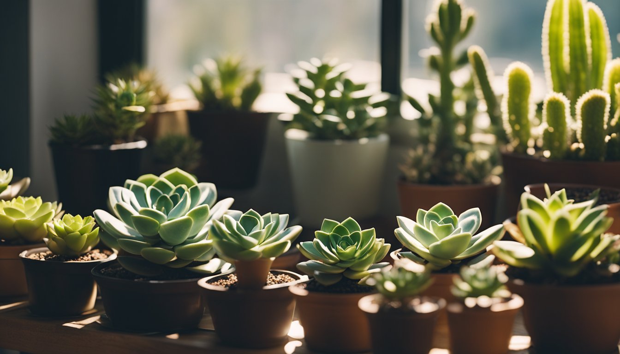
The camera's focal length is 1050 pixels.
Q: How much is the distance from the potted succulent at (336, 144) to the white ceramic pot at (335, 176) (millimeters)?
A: Close to 50 millimeters.
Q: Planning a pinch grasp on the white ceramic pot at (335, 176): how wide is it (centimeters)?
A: 12.4 centimeters or so.
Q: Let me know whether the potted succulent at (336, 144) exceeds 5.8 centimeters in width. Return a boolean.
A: true
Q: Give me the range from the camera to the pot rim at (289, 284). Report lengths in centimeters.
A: 97.3 centimeters.
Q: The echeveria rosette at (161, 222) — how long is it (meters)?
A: Around 0.131 meters long.
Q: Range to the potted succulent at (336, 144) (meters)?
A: The potted succulent at (336, 144) sits about 1.397 meters away.
